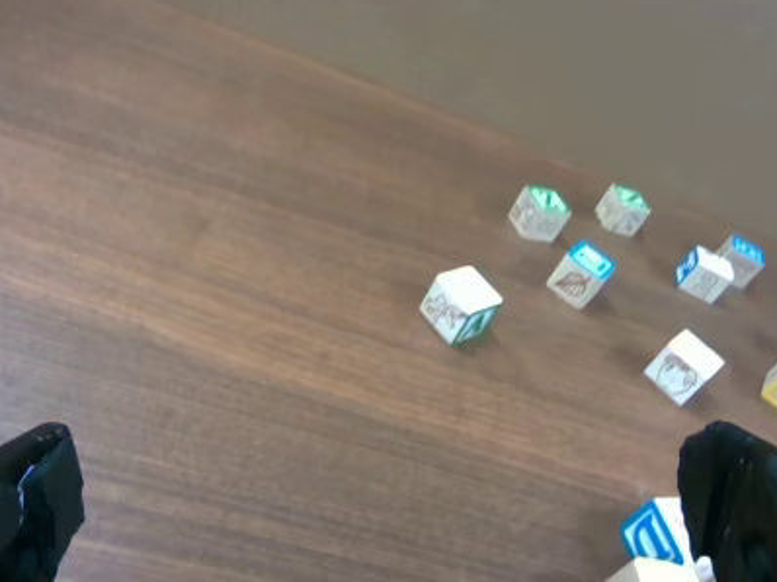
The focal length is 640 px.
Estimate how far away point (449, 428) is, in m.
0.318
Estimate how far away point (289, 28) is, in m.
0.592
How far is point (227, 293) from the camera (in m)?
0.333
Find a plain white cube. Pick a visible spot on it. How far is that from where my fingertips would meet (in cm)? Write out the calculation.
Where the fingertips would meet: at (386, 457), depth ≈ 9.5 cm
Plain white cube: at (688, 364), depth ≈ 39.0 cm
Ahead = object depth − fingertip depth = 39.0 − 9.5 = 29.5 cm
Right of the fingertips ≈ 18.4 cm
Down from the fingertips ≈ 4.8 cm
Total distance = √(ahead² + right² + down²) = √(29.5² + 18.4² + 4.8²) = 35.1 cm
